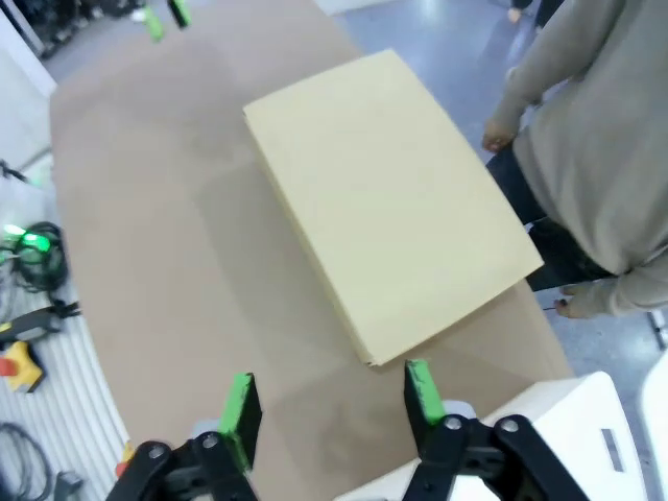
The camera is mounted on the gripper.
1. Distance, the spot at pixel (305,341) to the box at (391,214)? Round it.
20cm
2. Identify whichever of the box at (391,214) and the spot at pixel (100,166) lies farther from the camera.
the spot at pixel (100,166)
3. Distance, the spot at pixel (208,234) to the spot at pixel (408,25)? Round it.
196cm
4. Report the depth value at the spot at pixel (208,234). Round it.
51cm
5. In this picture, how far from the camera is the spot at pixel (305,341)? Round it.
47cm
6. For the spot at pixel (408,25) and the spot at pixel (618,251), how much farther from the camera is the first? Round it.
138cm
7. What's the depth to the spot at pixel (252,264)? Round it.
50cm
